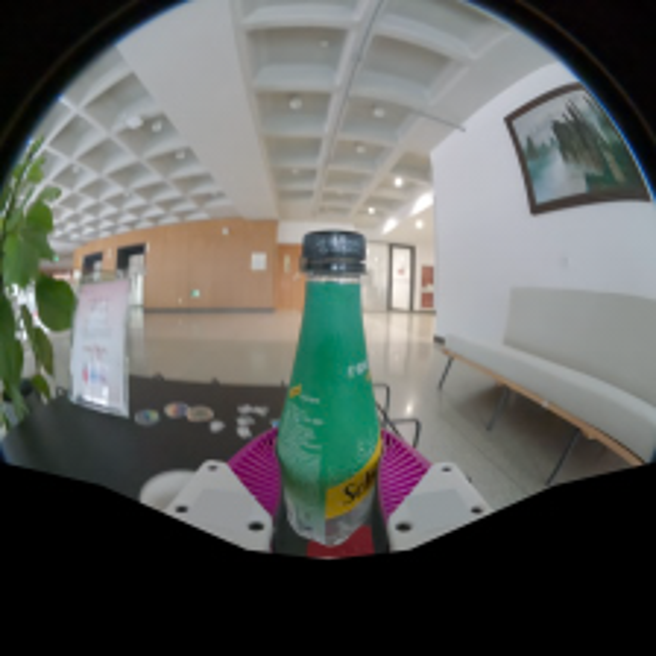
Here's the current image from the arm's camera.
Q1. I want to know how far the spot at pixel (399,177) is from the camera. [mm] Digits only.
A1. 4158

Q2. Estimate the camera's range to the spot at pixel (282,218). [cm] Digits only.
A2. 704.0

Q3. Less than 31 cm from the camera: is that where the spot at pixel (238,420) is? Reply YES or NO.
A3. NO

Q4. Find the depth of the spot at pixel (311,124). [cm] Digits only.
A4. 280.9

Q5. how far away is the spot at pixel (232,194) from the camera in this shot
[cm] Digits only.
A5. 481.5

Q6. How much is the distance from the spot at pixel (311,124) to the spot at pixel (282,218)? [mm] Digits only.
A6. 4387

